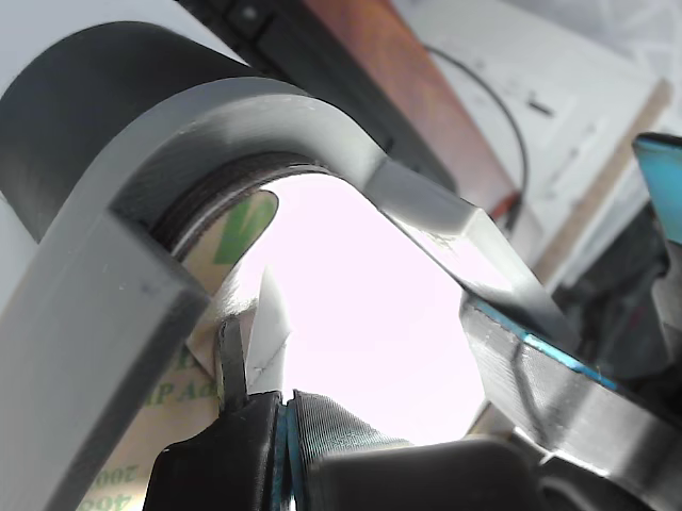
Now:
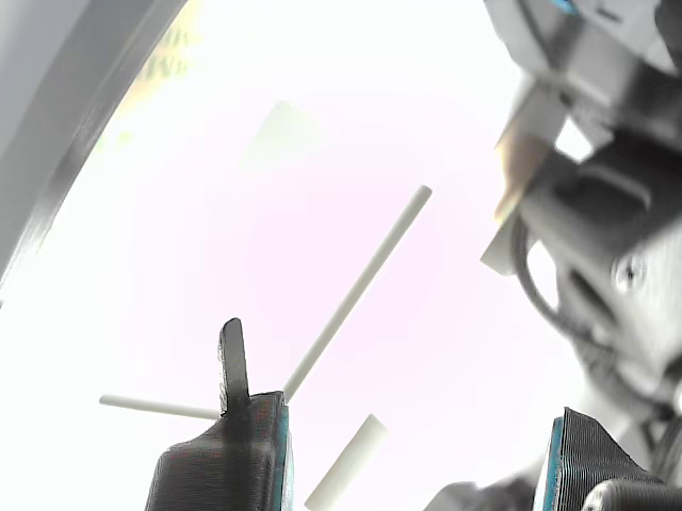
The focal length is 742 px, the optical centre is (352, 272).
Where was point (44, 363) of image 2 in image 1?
out of view
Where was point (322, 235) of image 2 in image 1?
out of view
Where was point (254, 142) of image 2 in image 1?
out of view
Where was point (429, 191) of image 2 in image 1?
out of view
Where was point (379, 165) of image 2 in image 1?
out of view
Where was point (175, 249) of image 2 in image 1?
out of view
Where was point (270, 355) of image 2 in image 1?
out of view
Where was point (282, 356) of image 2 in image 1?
out of view
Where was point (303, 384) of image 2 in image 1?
out of view
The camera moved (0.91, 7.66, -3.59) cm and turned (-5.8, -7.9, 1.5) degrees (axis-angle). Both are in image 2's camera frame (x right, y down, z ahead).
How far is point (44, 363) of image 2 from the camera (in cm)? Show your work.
In image 1: out of view, so can't triangulate
Estimated depth ≈ 17.2 cm
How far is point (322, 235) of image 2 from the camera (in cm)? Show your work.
In image 1: out of view, so can't triangulate
Estimated depth ≈ 21.5 cm
